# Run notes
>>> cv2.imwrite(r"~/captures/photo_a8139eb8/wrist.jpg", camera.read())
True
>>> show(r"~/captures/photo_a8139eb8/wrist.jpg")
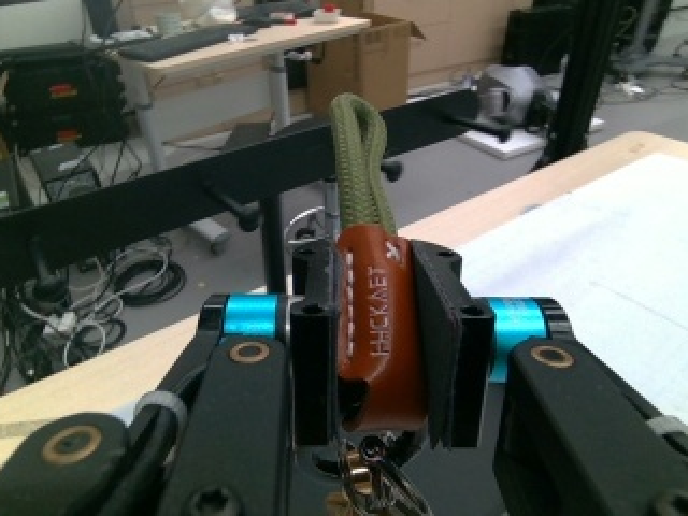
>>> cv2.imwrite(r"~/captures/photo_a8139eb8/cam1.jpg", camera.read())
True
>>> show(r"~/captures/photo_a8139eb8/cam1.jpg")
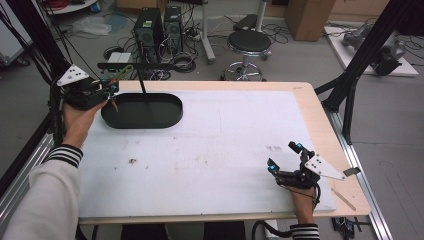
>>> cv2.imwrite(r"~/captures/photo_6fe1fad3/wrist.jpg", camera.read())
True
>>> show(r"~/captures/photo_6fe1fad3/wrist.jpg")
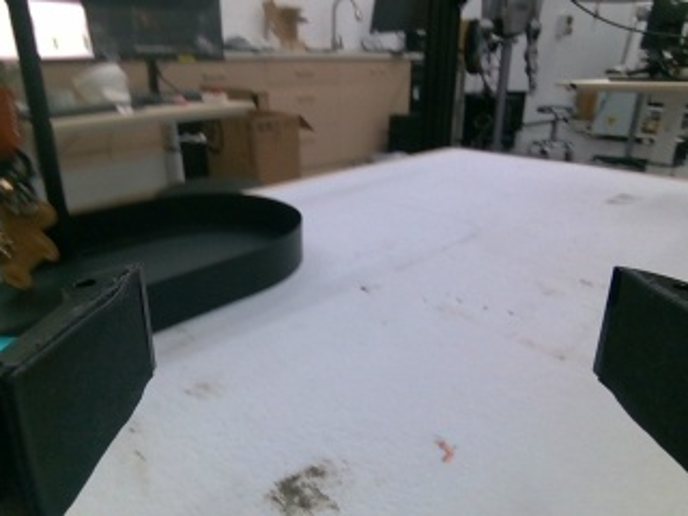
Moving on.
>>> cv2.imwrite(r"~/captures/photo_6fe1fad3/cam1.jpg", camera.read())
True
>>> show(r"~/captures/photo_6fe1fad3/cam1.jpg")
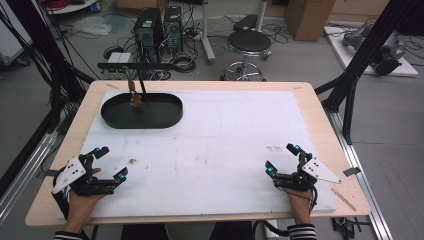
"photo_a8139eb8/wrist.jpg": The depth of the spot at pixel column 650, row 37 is 3.34 m.
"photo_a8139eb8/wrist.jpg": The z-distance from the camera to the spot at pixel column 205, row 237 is 1.62 m.
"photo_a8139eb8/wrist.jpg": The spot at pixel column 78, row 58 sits 2.21 m from the camera.
